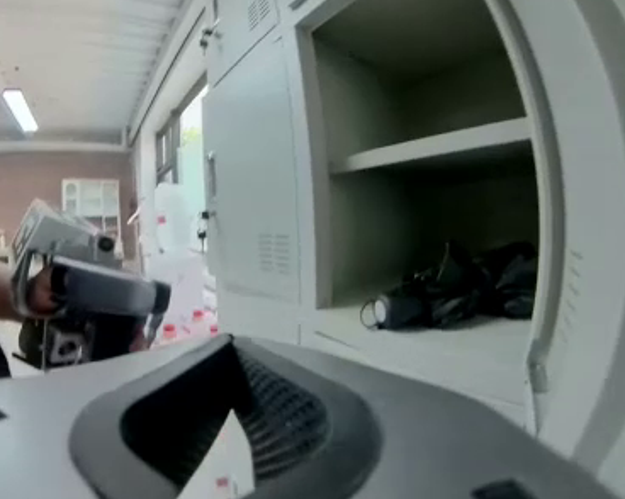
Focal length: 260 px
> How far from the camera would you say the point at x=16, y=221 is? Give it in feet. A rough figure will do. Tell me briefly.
8 feet or so.
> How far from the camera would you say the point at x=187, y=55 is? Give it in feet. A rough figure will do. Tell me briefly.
6 feet or so.
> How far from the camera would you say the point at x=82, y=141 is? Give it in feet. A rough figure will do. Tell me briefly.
10 feet or so.
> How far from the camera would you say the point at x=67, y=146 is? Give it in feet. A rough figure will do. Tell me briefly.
9 feet or so.
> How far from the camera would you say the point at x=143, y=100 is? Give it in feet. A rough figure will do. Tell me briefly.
8 feet or so.
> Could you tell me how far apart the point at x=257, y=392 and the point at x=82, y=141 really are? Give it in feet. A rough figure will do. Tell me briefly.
Around 17 feet, point to point.
